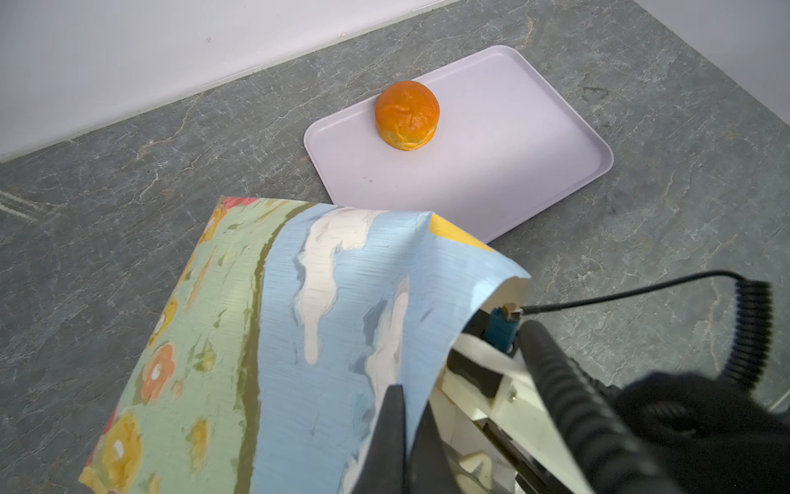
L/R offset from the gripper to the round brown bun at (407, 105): Right 1.5 cm.
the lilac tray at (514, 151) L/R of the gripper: Right.
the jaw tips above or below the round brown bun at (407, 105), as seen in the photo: Below.
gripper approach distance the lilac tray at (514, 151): 35.3 cm.
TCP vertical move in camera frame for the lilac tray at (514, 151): Up.
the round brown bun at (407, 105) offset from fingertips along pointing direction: 34.9 cm.
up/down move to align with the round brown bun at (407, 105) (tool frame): Up 7.5 cm.
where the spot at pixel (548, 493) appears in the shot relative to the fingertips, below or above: Below.
